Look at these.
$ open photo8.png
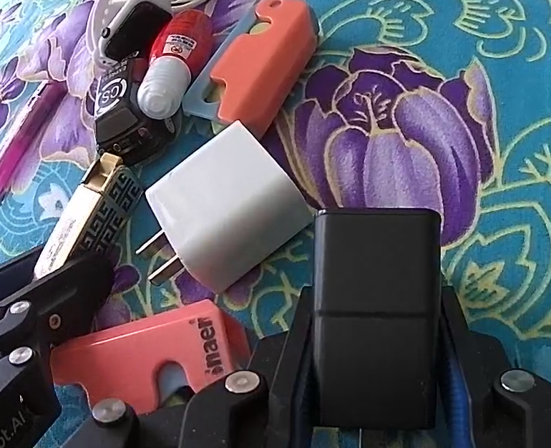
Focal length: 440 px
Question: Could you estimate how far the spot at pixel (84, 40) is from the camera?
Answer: Roughly 253 mm

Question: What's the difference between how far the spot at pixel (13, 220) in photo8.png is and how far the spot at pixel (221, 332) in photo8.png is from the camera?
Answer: Roughly 80 mm

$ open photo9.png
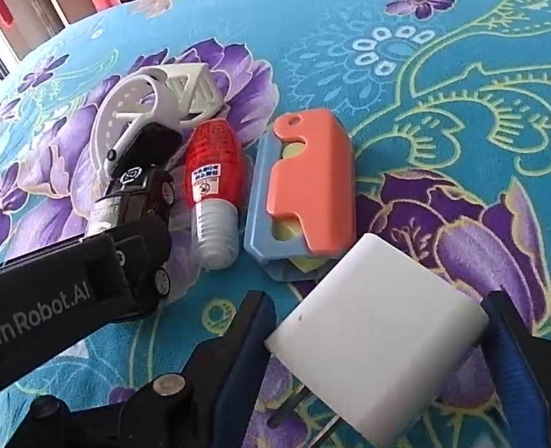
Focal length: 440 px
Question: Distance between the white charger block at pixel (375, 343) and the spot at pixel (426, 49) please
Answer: Roughly 170 mm

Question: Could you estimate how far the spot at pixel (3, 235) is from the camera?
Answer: Roughly 243 mm

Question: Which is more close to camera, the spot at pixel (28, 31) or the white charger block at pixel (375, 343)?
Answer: The white charger block at pixel (375, 343)

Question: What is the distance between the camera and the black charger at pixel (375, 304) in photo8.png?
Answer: Roughly 86 mm

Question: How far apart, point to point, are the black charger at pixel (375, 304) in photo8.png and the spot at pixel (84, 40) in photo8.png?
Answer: Roughly 261 mm

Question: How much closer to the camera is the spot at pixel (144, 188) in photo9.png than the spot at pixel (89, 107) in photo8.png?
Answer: 36 mm

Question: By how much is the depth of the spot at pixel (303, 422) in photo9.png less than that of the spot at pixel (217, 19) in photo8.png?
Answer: 94 mm

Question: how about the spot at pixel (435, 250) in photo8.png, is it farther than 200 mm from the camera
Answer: No

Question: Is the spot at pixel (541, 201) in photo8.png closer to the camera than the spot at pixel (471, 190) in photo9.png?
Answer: Yes

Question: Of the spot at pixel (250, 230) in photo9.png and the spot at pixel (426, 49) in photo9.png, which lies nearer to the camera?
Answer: The spot at pixel (250, 230) in photo9.png

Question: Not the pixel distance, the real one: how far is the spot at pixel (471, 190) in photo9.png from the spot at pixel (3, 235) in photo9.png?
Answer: Roughly 267 mm

